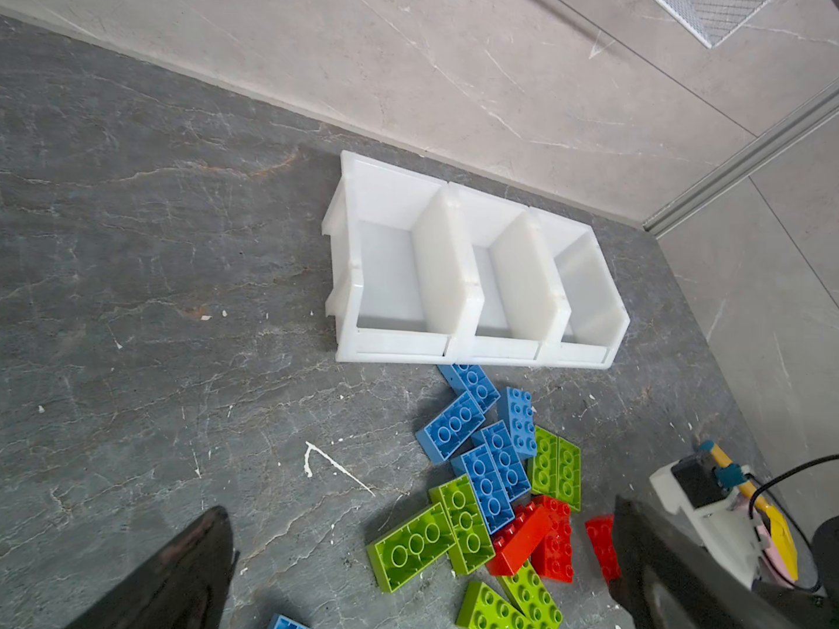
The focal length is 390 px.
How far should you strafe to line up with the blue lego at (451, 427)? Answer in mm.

About 25 millimetres right, I think.

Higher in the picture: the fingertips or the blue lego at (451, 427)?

In the picture, the blue lego at (451, 427) appears higher than the fingertips.

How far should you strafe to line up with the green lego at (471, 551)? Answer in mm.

About 37 millimetres right, I think.

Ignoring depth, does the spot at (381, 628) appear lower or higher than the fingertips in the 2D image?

In the 2D image, the spot at (381, 628) appears lower than the fingertips.

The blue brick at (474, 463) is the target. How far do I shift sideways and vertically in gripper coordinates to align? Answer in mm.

Move 45 millimetres right and 197 millimetres down.

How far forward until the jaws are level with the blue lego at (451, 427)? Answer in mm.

Roughly 223 millimetres.

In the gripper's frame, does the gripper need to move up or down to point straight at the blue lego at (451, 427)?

The gripper should go down.

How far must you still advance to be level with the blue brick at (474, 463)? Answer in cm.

20.2 centimetres in the pointing direction.

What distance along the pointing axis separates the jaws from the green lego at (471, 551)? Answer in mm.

Around 141 millimetres to go.

